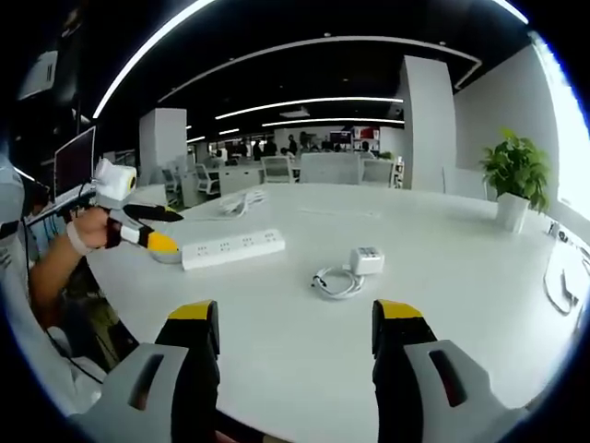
Query: Can you tell me whether the white charger @ (368, 262) or the power strip @ (232, 250) is closer to the camera?
Result: The white charger, I think.
Query: How far does the spot at pixel (202, 273) lie from the point of view of this shot? Round it.
Result: About 31 centimetres.
Query: Give the depth of the spot at pixel (227, 296) relative to the camera. Round it.
Result: 26 centimetres.
